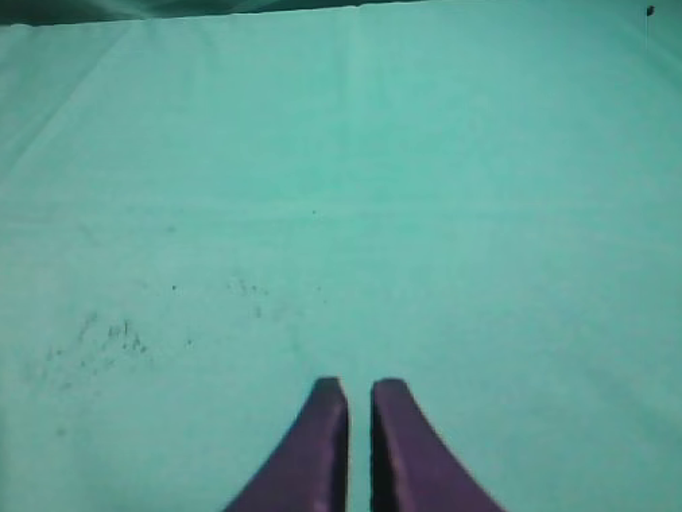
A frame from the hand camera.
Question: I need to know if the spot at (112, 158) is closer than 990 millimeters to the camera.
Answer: yes

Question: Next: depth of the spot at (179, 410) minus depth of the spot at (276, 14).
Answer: -360 millimeters

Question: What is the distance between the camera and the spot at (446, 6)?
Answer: 614 millimeters

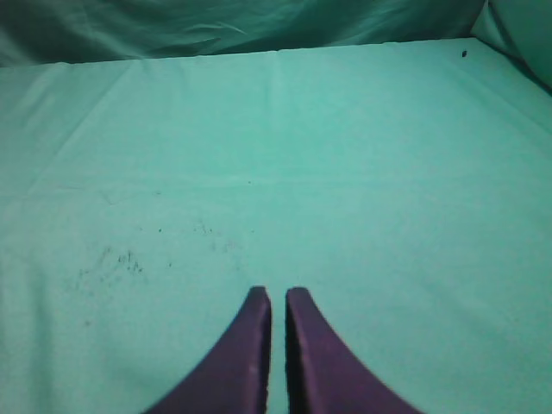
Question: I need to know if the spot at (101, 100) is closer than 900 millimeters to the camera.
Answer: yes

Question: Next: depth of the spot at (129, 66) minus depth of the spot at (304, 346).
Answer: 579 millimeters

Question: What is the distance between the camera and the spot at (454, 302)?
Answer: 268 millimeters

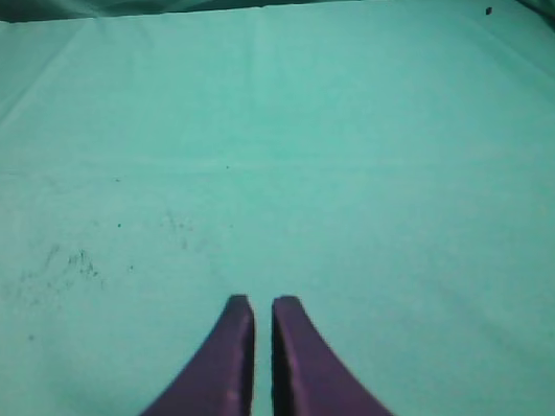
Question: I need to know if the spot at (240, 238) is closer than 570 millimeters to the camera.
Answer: yes

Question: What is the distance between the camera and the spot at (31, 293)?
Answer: 306 millimeters

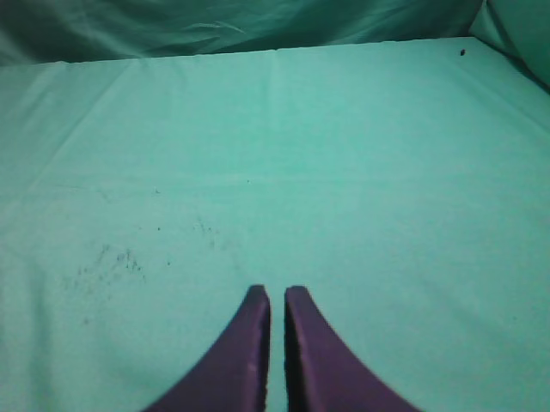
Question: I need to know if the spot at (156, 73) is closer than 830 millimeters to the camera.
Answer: yes

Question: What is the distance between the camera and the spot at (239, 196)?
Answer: 373 millimeters

